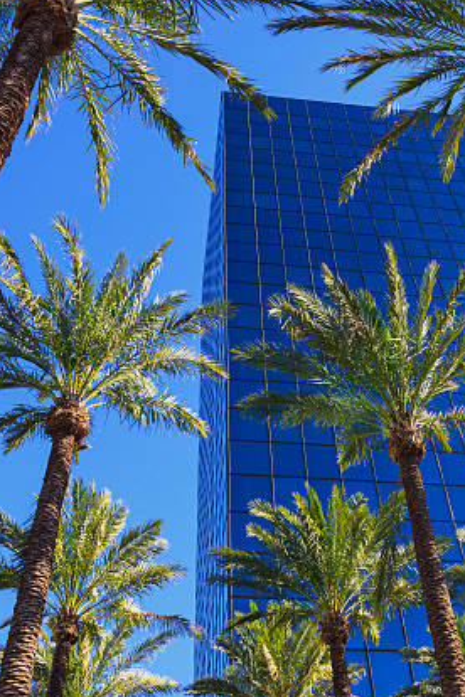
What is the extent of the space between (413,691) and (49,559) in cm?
1432

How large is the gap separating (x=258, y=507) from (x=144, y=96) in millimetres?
10593

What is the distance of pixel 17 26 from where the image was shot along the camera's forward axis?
952cm

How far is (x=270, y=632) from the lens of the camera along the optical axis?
67.3 ft

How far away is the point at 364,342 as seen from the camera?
50.9 feet

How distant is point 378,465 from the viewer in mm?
34163

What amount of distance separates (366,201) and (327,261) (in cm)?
636

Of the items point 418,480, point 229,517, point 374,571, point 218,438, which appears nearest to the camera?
point 418,480

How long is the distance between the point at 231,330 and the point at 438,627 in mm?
24505

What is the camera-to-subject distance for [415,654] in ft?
80.6

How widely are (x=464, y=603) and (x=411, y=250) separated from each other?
25778 mm

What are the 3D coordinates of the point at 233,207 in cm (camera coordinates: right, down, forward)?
(4, -692, 4219)

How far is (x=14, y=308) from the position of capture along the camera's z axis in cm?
1546

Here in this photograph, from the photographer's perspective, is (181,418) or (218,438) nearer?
(181,418)

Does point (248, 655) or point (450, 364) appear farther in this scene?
point (248, 655)

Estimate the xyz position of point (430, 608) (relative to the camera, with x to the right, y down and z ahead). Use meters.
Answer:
(3.02, 3.97, 13.09)

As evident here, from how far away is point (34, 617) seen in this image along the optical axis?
39.8ft

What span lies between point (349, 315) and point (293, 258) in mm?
25308

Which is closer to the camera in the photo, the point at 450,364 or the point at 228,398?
the point at 450,364

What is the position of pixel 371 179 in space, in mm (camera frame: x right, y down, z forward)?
(7706, -9390, 47266)

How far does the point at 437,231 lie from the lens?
1797 inches

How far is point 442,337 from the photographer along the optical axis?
16.0 metres

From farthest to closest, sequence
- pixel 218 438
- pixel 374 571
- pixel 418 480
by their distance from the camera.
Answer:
pixel 218 438, pixel 374 571, pixel 418 480
